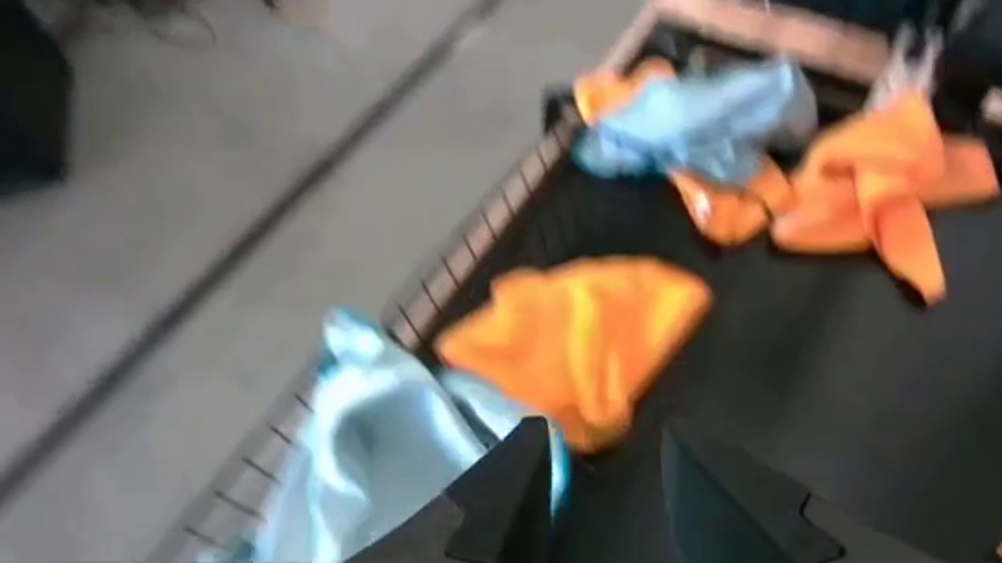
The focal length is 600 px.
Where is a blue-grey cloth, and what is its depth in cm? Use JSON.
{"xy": [702, 122], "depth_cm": 63.9}
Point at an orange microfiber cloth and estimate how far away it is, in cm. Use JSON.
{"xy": [582, 325], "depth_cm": 54.8}
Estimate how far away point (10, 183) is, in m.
1.879
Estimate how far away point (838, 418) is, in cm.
54.9
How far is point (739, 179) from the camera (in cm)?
65.2
